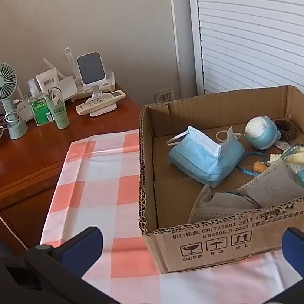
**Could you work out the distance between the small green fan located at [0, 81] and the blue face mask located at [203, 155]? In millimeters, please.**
~587 mm

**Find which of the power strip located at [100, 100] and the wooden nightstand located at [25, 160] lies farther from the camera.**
the power strip

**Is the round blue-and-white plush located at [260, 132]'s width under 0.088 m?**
yes

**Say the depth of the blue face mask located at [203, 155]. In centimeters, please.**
~33.1 cm

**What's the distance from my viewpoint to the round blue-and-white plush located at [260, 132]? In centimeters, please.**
~36.4 cm

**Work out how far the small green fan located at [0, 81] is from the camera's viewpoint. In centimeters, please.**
~55.8 cm

